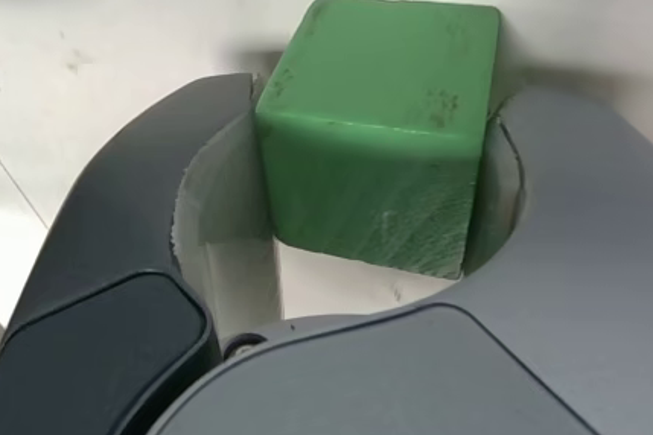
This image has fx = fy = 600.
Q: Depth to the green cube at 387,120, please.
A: about 100 millimeters
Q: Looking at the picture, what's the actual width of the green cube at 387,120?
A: about 39 millimeters
